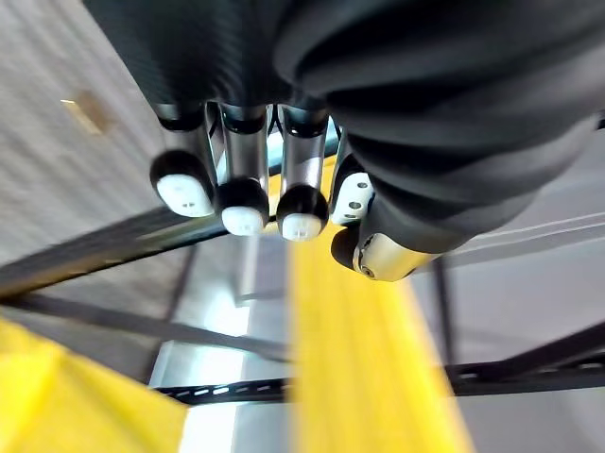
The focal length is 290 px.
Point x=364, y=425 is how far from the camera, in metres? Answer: approximately 0.098 m
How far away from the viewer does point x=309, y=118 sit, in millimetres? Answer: approximately 95 mm
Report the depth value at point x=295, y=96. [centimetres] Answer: approximately 8.1 cm
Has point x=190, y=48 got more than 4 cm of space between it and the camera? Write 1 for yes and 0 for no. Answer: 1
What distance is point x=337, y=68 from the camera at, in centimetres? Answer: approximately 5.4 cm
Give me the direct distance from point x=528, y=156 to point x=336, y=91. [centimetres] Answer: approximately 3.9 cm
